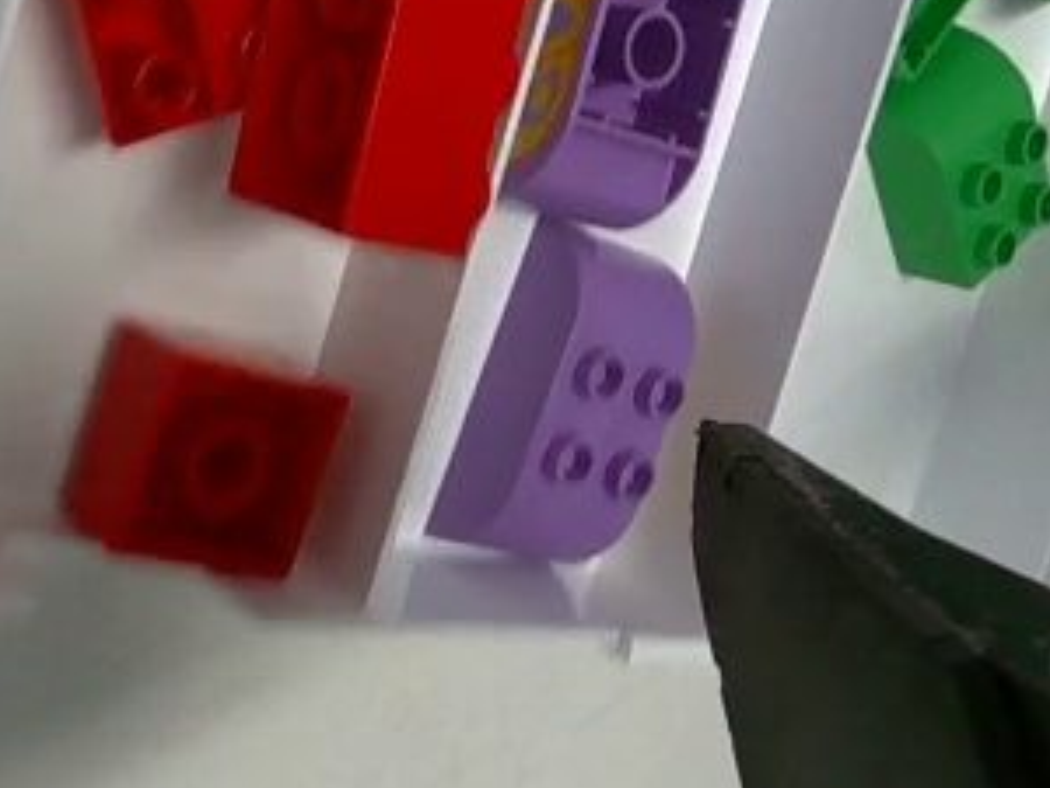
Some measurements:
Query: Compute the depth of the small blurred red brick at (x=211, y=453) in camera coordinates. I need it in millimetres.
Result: About 206 millimetres.
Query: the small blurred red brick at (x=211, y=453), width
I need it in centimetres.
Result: Close to 3.9 centimetres.
